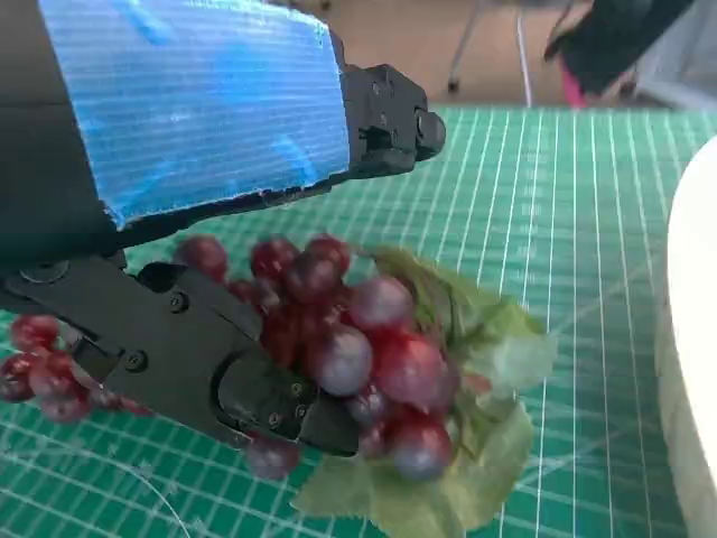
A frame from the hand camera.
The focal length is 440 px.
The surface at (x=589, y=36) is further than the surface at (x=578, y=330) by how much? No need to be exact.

approximately 136cm

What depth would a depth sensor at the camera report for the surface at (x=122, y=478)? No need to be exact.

approximately 15cm

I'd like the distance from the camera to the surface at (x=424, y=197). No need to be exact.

approximately 24cm

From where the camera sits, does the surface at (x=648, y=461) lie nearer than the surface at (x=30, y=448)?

yes

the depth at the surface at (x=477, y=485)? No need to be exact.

approximately 12cm

